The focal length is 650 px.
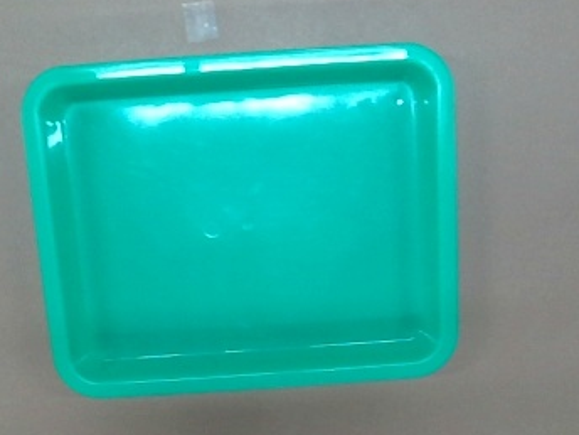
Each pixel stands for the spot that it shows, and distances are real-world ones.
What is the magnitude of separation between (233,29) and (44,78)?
15.0 cm

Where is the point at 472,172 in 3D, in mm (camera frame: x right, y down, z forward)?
(150, -35, 547)

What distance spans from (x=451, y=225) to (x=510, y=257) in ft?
0.234

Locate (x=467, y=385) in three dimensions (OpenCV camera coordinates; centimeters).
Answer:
(15.5, 14.6, 55.9)

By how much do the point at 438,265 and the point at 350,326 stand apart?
0.295ft

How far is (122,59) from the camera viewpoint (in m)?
0.531

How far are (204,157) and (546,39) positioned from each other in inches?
11.39

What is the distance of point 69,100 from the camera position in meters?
0.524

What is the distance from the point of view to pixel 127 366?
1.760 feet

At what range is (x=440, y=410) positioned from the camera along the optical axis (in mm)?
560

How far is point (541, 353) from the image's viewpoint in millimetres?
560

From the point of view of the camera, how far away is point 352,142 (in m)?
0.542

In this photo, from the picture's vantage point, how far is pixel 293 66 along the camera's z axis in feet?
1.671

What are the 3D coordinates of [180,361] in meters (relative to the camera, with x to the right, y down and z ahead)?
(-0.092, 0.122, 0.539)

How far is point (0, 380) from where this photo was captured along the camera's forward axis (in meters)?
0.545

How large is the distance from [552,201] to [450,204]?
3.85 inches

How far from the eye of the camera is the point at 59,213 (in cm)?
51.9

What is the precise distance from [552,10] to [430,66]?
0.117 m
